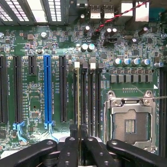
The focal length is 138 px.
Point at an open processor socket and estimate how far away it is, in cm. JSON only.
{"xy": [130, 120], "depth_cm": 19.4}
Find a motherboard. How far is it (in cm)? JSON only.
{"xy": [34, 94], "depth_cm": 19.0}
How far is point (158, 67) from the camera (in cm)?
19.5
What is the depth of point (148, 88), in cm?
19.6
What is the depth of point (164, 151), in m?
0.198
